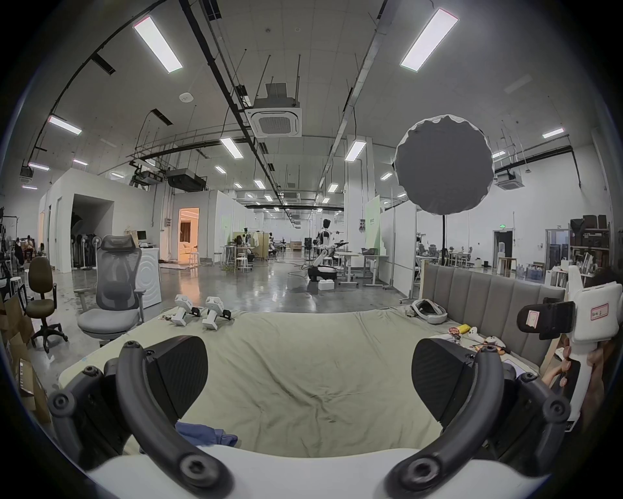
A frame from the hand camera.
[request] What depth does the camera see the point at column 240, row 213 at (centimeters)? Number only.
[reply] 743.9
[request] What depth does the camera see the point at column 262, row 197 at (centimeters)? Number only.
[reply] 779.0
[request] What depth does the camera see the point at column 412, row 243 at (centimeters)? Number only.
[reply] 284.7
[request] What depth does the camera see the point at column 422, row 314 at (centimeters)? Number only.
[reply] 102.9
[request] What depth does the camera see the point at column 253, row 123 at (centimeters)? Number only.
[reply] 291.4
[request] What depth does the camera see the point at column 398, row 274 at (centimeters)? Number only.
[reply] 346.3
